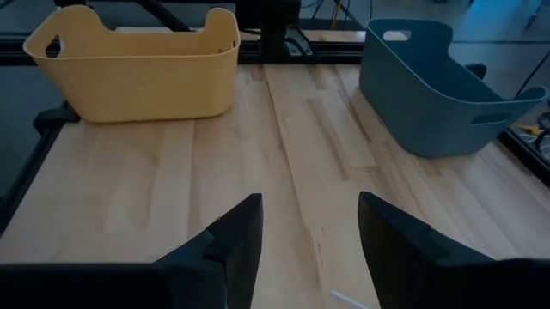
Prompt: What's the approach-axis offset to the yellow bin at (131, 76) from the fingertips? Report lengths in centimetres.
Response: 28.9

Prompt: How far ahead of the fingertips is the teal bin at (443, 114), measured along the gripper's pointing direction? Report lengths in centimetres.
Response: 27.0

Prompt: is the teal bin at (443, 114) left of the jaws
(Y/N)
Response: N

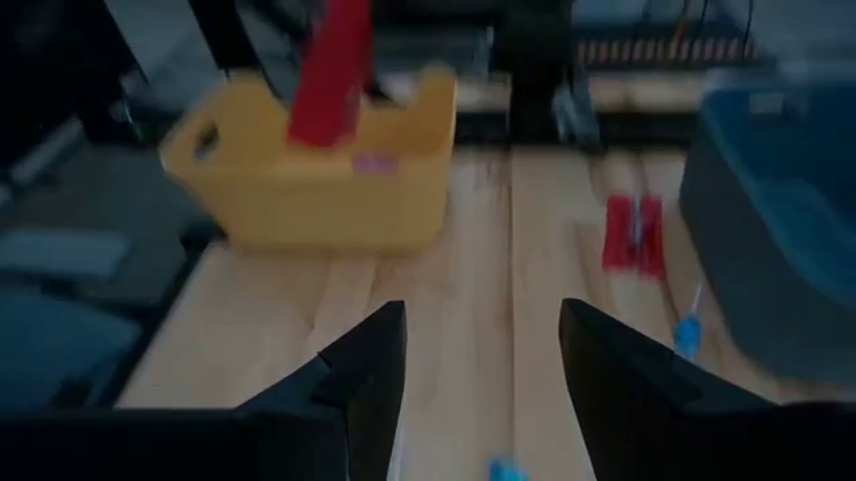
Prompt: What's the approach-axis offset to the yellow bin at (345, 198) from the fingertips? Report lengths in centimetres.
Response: 27.9

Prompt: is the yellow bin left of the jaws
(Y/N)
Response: Y

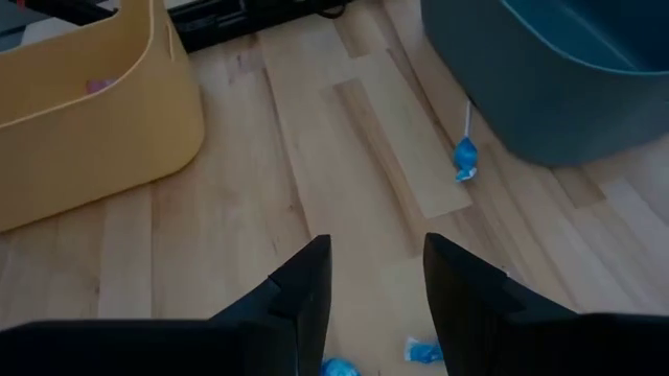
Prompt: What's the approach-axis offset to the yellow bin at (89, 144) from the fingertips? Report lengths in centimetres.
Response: 15.4

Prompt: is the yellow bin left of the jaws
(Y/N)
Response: Y

